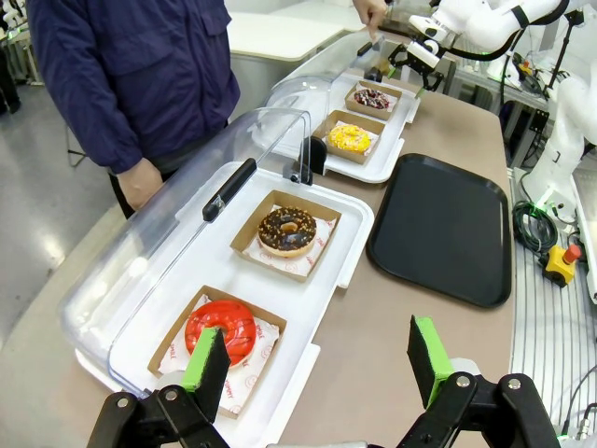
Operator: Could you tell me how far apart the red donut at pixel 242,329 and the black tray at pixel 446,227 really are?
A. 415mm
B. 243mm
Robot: A
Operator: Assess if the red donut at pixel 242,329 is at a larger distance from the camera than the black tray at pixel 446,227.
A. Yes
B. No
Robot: B
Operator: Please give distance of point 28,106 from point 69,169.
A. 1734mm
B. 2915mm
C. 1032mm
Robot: A
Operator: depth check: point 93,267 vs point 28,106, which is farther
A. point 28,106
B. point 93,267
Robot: A
